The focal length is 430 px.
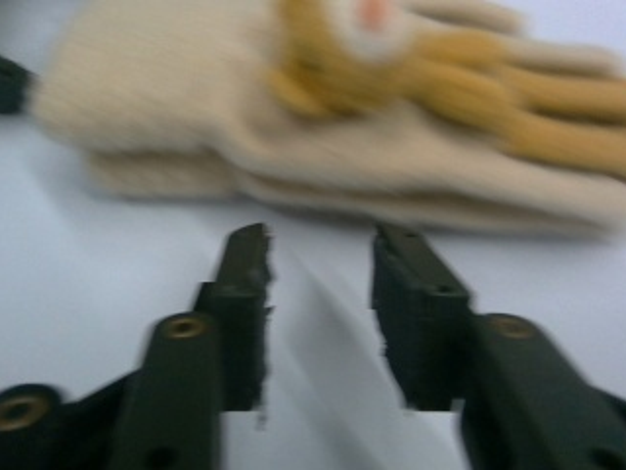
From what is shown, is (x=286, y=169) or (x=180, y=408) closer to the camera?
(x=180, y=408)

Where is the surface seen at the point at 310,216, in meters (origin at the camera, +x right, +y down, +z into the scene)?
(-0.001, -0.006, 0.148)

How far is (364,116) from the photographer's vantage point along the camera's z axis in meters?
0.132

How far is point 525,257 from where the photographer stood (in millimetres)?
147

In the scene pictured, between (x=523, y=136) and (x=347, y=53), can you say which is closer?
(x=347, y=53)

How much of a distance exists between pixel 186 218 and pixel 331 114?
60 millimetres

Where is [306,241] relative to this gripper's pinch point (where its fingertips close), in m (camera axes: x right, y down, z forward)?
(-0.004, -0.004, 0.030)

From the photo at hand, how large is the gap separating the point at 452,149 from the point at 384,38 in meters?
0.040

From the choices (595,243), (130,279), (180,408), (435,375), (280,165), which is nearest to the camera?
(180,408)

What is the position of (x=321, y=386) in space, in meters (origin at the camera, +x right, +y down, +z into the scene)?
(0.002, 0.043, 0.120)

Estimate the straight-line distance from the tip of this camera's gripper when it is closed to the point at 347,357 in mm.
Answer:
33

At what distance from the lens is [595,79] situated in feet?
0.507

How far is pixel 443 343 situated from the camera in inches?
2.94

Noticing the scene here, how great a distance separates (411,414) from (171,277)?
0.269ft

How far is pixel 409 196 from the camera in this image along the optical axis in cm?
12.7

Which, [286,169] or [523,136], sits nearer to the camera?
[286,169]

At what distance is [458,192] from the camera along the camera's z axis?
5.30 inches

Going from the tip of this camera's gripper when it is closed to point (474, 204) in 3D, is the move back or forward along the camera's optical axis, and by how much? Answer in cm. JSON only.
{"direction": "forward", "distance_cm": 2.7}

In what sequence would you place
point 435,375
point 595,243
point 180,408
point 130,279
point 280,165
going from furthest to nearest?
point 595,243 → point 130,279 → point 280,165 → point 435,375 → point 180,408

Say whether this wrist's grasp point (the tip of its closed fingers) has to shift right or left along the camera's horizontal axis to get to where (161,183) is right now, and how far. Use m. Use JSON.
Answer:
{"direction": "left", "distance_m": 0.052}

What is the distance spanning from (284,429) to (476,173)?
9.2 cm

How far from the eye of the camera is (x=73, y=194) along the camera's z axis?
0.472 ft

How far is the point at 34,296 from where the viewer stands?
124mm

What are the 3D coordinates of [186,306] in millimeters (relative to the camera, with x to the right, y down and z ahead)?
(-39, 22, 129)

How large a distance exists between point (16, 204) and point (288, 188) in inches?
3.85

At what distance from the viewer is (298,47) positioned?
120 mm

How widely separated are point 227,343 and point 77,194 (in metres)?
0.104
